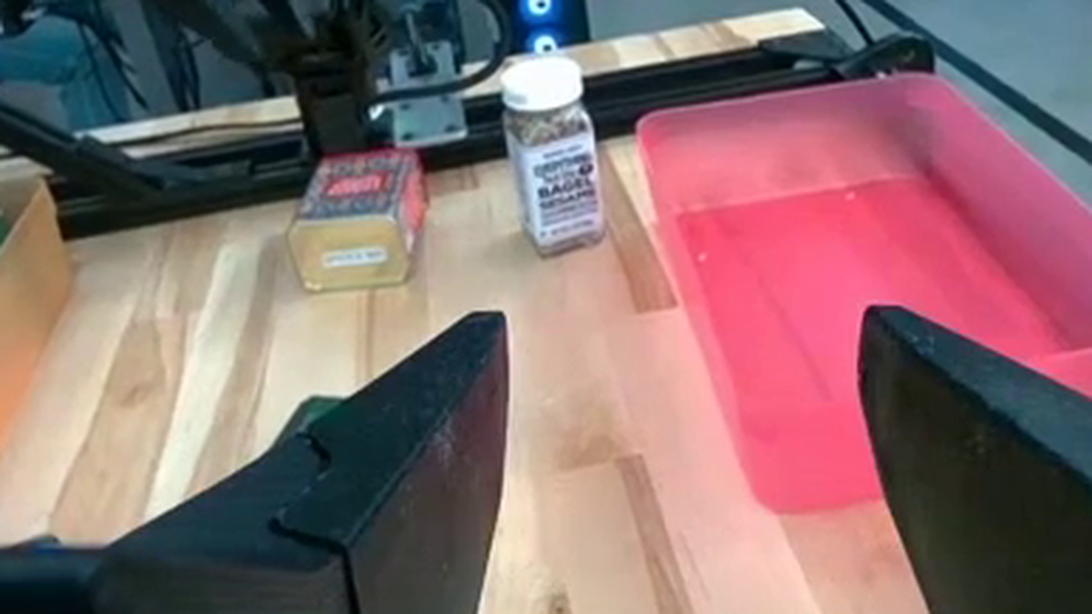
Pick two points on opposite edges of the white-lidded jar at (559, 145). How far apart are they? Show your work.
Physical size ~ 5.0 cm
Opposite edges: (510, 155), (596, 138)
Apparent size = sqrt((596 - 510)**2 + (155 - 138)**2) = 88 px
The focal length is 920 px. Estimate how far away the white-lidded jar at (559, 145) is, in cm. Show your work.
Distance from the camera = focal length * physical size / apparent size = 920 * 5.0 / 88 = 52.3 cm
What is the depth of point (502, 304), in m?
0.531
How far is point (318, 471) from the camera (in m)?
0.067
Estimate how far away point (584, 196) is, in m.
0.549
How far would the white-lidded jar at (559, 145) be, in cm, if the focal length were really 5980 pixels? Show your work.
Distance from the camera = focal length * physical size / apparent size = 5980 * 5.0 / 88 = 339.8 cm
